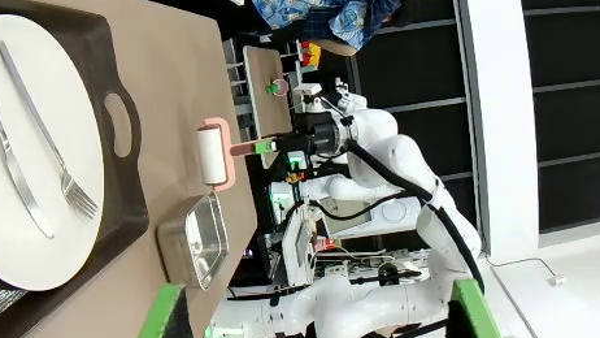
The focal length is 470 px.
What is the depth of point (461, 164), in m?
5.052
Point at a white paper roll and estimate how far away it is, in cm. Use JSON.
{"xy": [212, 151], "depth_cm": 82.2}
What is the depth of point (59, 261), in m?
0.400
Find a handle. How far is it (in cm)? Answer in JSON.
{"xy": [0, 44], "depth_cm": 35.5}
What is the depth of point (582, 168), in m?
4.885
